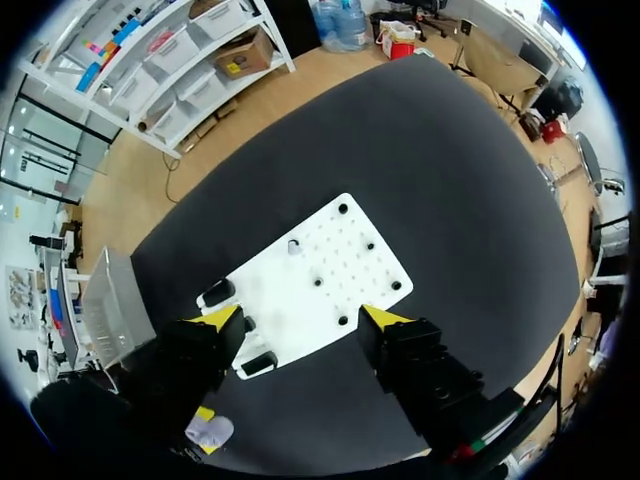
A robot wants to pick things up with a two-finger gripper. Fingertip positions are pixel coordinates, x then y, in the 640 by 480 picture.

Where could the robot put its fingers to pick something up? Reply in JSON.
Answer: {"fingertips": [[283, 243], [306, 250]]}

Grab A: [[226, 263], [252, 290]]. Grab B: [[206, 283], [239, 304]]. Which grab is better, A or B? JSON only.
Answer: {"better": "B", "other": "slips"}

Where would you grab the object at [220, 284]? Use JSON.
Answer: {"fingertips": [[216, 278], [231, 306]]}

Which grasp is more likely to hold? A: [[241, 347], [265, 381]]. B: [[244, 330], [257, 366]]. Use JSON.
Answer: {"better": "A", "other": "finger_hits_object"}

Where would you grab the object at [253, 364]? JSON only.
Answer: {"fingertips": [[254, 349], [269, 372]]}

